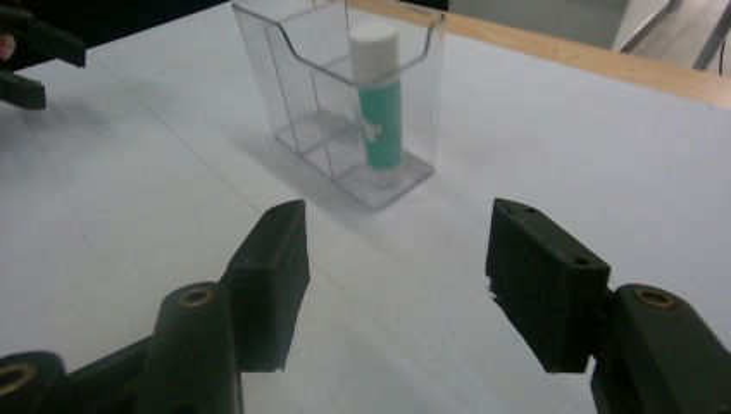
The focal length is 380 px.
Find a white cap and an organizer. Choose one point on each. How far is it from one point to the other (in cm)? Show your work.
White cap: at (374, 35), depth ≈ 21.9 cm
Organizer: at (356, 123), depth ≈ 20.0 cm
Difference across the image ≈ 5.7 cm
Depth difference = 21.9 − 20.0 = 1.9 cm
Straight-line distance = √(difference across the image² + depth difference²) = √(5.7² + 1.9²) = 6.0 cm
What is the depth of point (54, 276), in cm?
22.2
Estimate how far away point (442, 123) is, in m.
0.296
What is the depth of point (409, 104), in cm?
20.1
